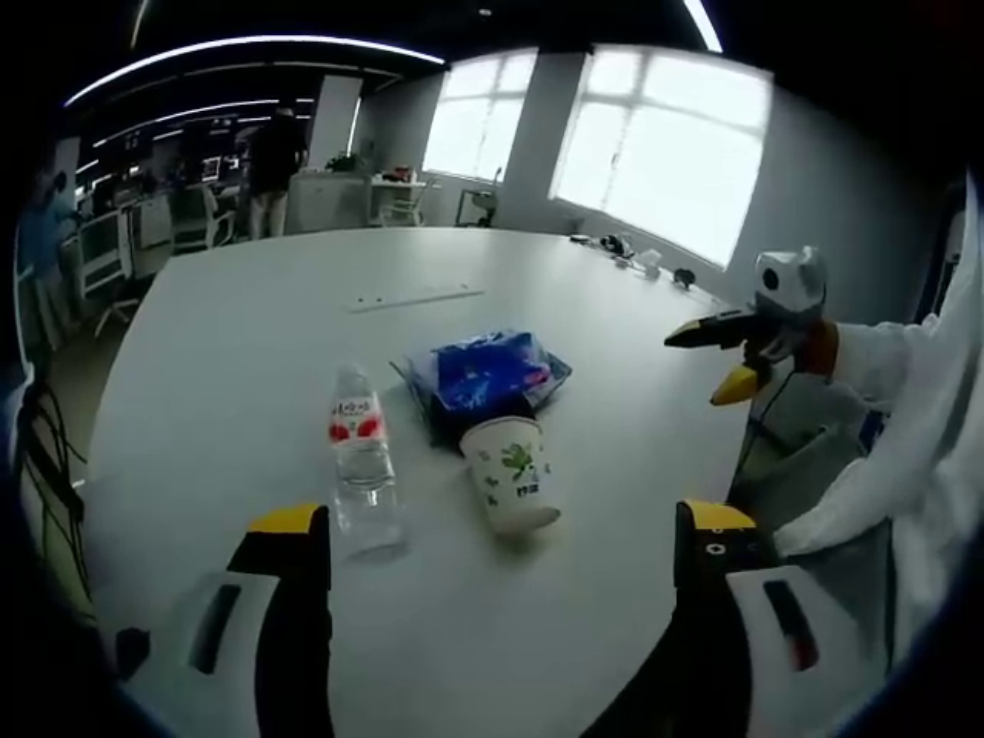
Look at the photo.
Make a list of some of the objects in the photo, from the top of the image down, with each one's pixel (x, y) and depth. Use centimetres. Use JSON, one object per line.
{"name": "white office chair", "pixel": [320, 202], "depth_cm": 126.9}
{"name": "white office chair", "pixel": [409, 211], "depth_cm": 252.3}
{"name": "blue plastic package", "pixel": [457, 386], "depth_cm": 32.4}
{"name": "white paper cup", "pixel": [509, 466], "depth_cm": 23.5}
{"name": "clear plastic bottle", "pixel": [369, 514], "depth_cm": 22.3}

